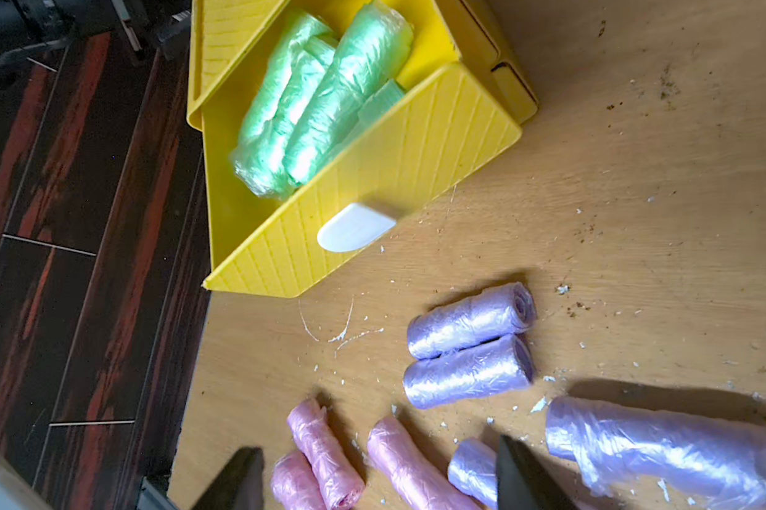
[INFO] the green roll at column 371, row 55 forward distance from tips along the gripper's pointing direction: 8 in.
